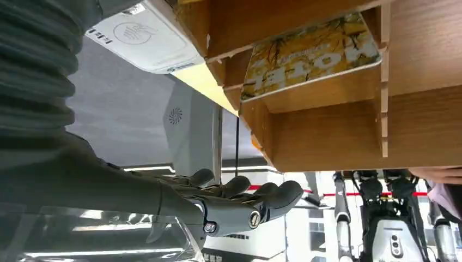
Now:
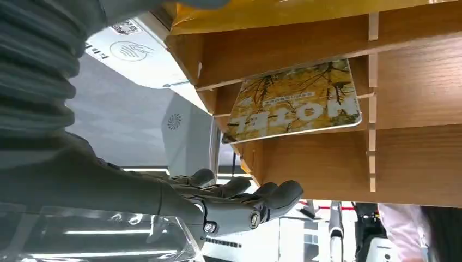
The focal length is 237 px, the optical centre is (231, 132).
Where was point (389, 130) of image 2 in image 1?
[400, 96]
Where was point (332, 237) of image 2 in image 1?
[339, 222]
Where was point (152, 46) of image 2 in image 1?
[156, 26]
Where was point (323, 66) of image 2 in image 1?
[334, 22]
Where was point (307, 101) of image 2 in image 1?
[323, 52]
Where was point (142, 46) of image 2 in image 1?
[146, 26]
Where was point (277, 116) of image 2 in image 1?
[294, 69]
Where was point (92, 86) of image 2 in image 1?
[91, 87]
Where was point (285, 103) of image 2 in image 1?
[301, 58]
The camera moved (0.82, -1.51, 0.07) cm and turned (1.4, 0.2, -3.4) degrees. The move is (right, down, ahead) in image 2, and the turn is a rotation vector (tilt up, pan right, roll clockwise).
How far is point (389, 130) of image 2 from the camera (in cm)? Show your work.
Same point in image 1: (400, 96)
Lens distortion: small
Without the rotation = (400, 96) rotated by (-1.4, -0.2, 3.4) degrees = (400, 112)
Shift in y = 112 - 130 = -18 px
Pixels from centre = 112 - 132 = -20 px
Depth = (focal length · move down - pixels from centre · move ahead) / shift = (237 · (-1.51) - (-20) · 0.07) / (-18) = (-357.87 - (-1.4)) / (-18) = -356.47 / (-18) = 19.8 cm
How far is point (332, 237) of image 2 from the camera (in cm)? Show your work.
Same point in image 1: (339, 222)
Lens distortion: small
Without the rotation = (339, 222) rotated by (-1.4, -0.2, 3.4) degrees = (333, 235)
Shift in y = 235 - 237 = -2 px, too small to triangulate
Depth ≈ 164.8 cm
